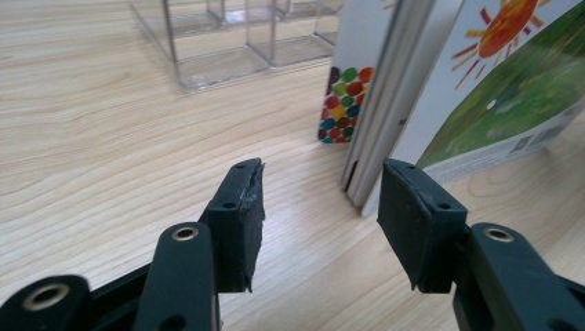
Is it the surface at <442, 122> or the surface at <542, 162> that's farther from the camera? The surface at <542, 162>.
How long would a straight line from the surface at <329, 207> to the surface at <262, 313> be? Approximately 2.7 inches.
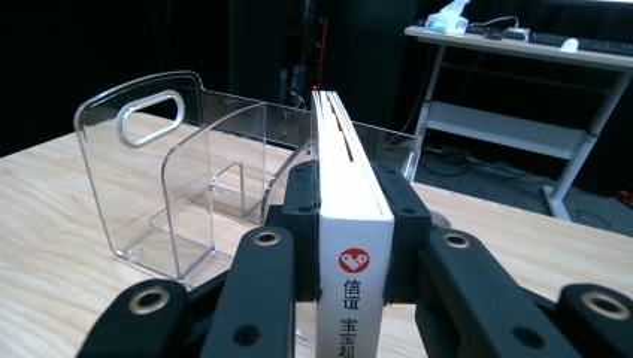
Is it the surface at <481, 46> or the surface at <612, 143> that's farther from the camera? The surface at <612, 143>.
How long would a straight line from the surface at <612, 143> to the surface at <242, 42> be? Approximately 77.2 inches.
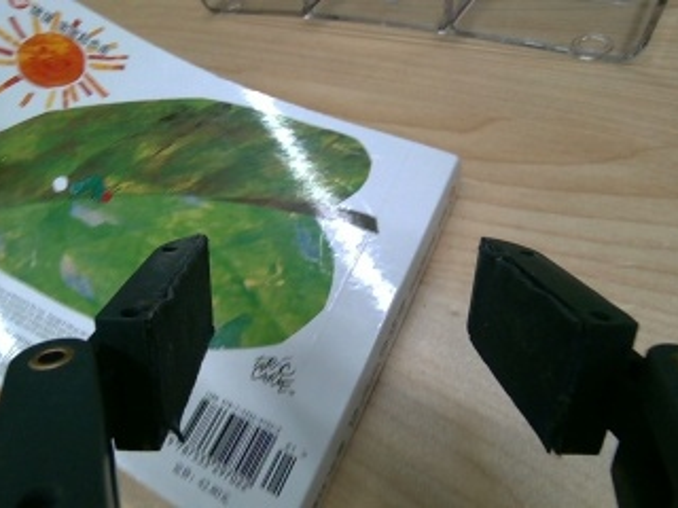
Is it the surface at <329, 240> or the surface at <350, 456> that's farther from the camera? The surface at <329, 240>.
How long would a straight line from the surface at <668, 227> to the surface at <342, 293> be? Approximately 4.1 inches.
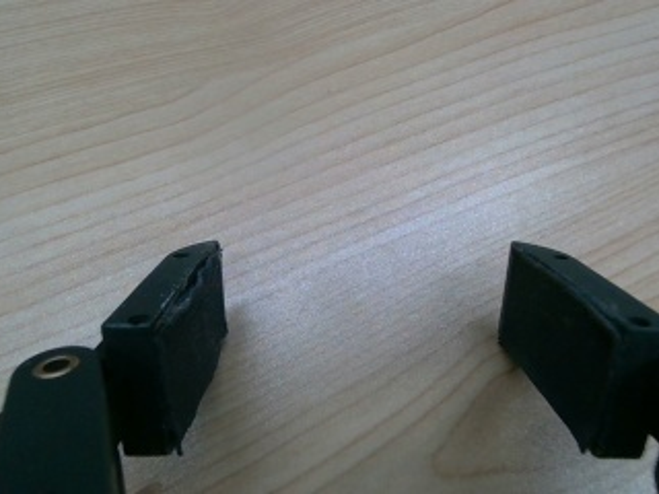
Is it the surface at <390, 367> or the surface at <563, 95> that's farther from the camera? The surface at <563, 95>.
How long would a straight line from the surface at <132, 155> to the surface at <649, 272> be? Approximately 5.8 inches.
